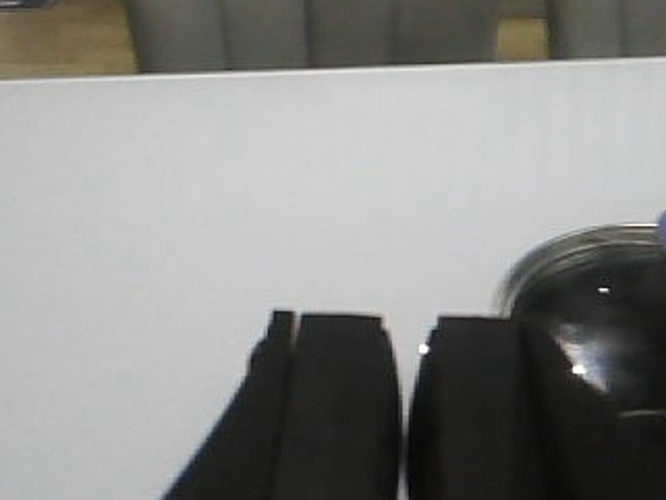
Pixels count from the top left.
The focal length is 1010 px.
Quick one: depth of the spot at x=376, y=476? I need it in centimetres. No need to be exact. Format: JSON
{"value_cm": 9}
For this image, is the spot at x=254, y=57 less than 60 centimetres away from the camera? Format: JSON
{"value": false}
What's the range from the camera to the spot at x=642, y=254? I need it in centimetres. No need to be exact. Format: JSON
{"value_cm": 44}
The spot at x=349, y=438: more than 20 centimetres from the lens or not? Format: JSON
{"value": false}
